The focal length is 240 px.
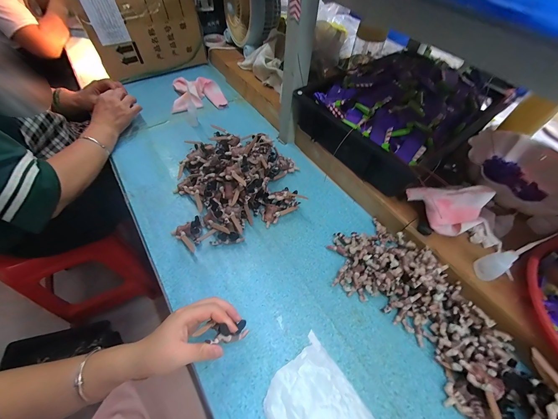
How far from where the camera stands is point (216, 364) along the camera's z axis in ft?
1.169

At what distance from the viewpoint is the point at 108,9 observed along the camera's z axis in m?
0.621

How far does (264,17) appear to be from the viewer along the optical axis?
2.260ft

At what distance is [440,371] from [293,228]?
12.81 inches

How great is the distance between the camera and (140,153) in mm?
593

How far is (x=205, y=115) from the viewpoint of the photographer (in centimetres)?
68.8

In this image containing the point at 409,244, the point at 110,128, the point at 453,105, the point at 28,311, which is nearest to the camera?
the point at 409,244

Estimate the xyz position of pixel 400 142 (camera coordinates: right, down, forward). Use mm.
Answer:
(227, -126, 448)

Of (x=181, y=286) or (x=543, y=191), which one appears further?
(x=543, y=191)

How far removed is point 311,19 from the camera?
44.2 centimetres

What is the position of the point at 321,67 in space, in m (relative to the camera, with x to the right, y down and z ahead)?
(0.121, -0.409, 0.690)

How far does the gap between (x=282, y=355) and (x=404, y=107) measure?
48.6cm

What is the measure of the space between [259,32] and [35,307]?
148.0cm

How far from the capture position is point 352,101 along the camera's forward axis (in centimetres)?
49.4

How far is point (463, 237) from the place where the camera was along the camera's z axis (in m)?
0.431

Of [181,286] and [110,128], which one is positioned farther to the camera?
[110,128]

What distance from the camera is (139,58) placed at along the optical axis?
2.425ft

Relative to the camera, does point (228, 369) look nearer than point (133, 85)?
Yes

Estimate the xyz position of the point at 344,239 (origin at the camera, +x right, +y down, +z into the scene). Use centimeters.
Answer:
(12.7, 5.9, 46.6)

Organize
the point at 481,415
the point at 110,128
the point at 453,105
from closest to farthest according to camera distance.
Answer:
the point at 481,415 < the point at 453,105 < the point at 110,128

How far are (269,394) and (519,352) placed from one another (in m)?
0.377

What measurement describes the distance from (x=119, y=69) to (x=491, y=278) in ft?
3.391

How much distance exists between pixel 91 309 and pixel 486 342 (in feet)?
3.818
